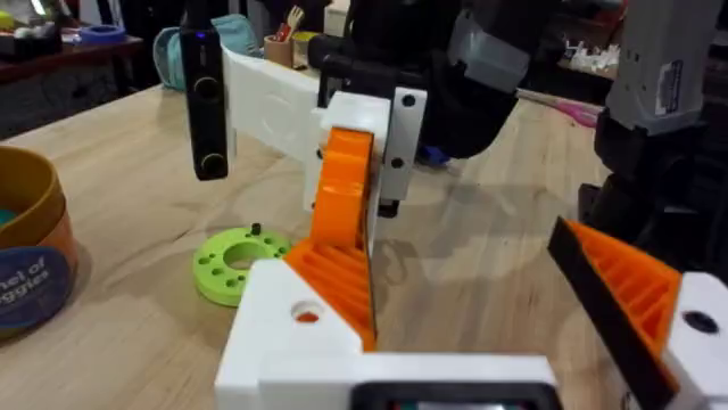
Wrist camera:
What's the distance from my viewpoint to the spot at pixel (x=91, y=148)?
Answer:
21.0 inches
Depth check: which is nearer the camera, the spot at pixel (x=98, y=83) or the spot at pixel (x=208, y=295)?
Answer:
the spot at pixel (x=208, y=295)
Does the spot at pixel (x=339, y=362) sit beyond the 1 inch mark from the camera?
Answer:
yes
